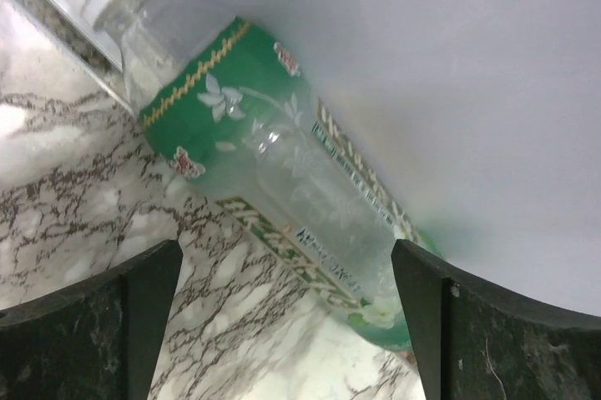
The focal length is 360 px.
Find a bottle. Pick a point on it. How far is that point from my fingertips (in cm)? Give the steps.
Where the fingertips would meet: at (284, 247), depth ≈ 14.9 cm
Bottle: at (239, 125), depth ≈ 11.8 cm
Ahead = object depth − fingertip depth = 11.8 − 14.9 = -3.1 cm
Right of the fingertips ≈ -1.3 cm
Down from the fingertips ≈ -4.4 cm
Straight-line distance = √(ahead² + right² + down²) = √((-3.1)² + (-1.3)² + (-4.4)²) = 5.5 cm
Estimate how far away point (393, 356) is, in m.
0.25
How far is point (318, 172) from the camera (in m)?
0.14
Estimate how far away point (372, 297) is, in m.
0.17
